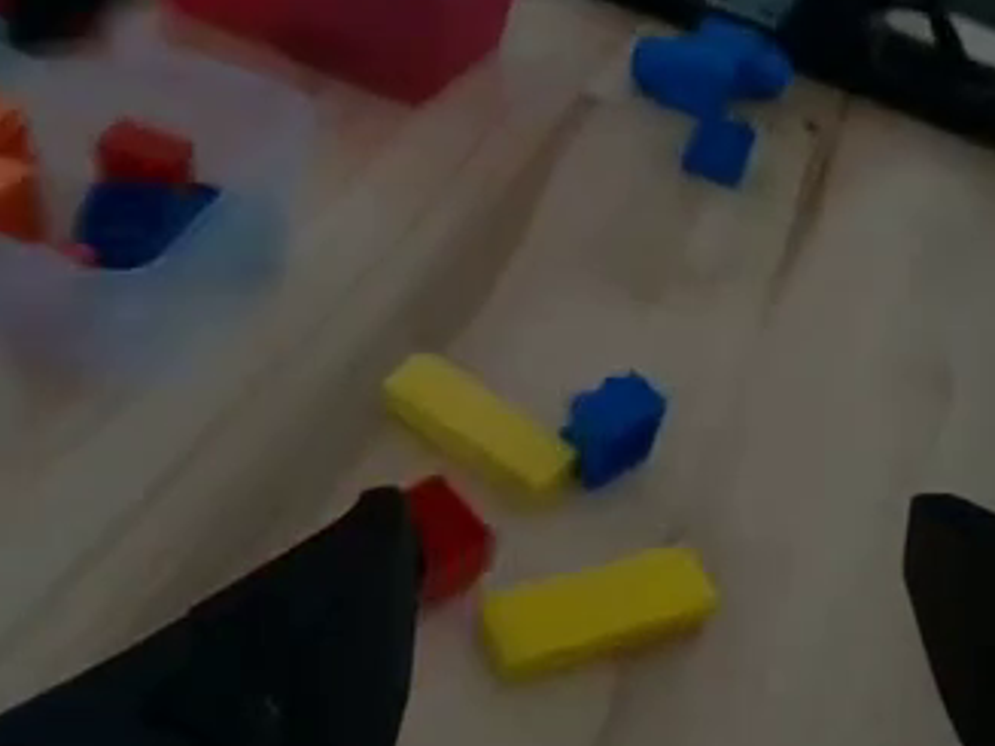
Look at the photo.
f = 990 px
Q: Given a maximum fingertip travel of 20 in, is the blue block seen at x=613, y=421 within reach of the gripper? Answer yes or no.
A: Yes
Q: Horizontally in the photo, is the path from the small red block seen at x=445, y=540 to the blue block seen at x=613, y=421 to the right or to the left?
A: Right
Q: To get the small red block seen at x=445, y=540 to the blue block seen at x=613, y=421, which way does it have to go in the frame: down or up?
A: Up
